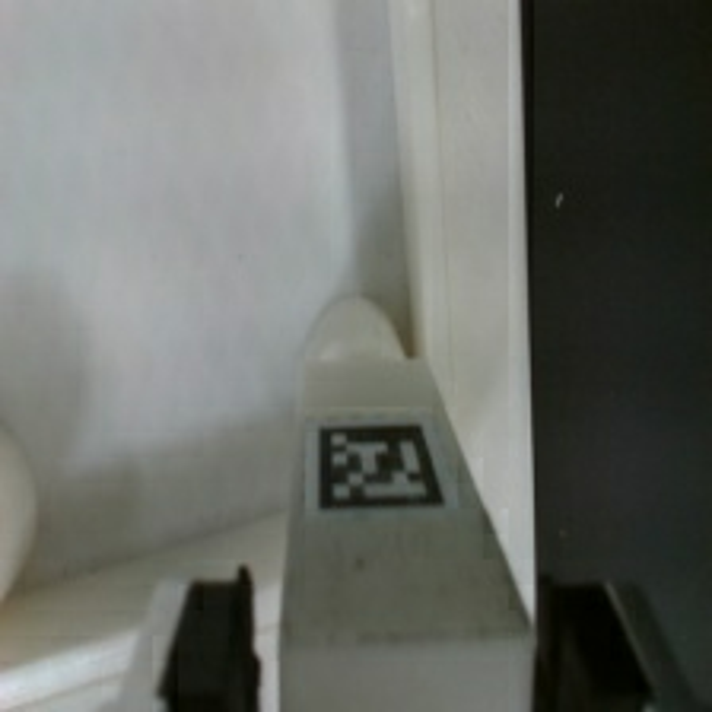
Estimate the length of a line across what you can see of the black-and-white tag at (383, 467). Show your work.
Actual span ≈ 2.0 cm
Edges: (319, 467), (430, 467)
Span in the image = 430 - 319 = 111 px
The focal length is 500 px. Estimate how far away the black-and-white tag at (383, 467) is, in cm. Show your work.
Distance from the camera = focal length * actual span / span in the image = 500 * 2.0 / 111 = 9.0 cm
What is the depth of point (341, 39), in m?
0.140
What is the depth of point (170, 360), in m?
0.149
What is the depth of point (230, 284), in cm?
14.7
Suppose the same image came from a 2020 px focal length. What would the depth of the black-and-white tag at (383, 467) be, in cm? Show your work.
Distance from the camera = focal length * actual span / span in the image = 2020 * 2.0 / 111 = 36.4 cm
